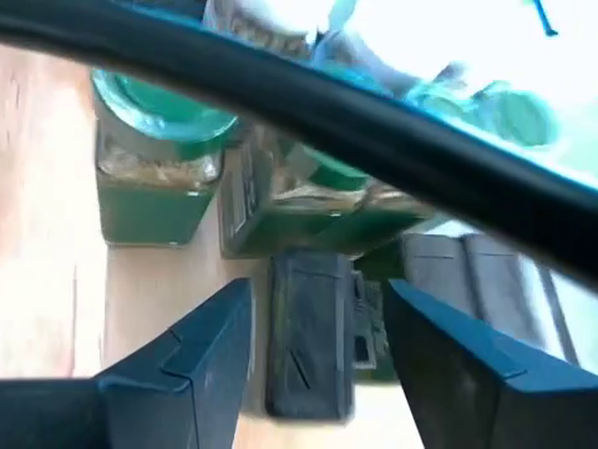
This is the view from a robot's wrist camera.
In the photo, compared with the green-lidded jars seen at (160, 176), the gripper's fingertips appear lower.
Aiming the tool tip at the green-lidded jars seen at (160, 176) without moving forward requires 2 inches left and 1 inch up.
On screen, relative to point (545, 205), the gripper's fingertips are lower.
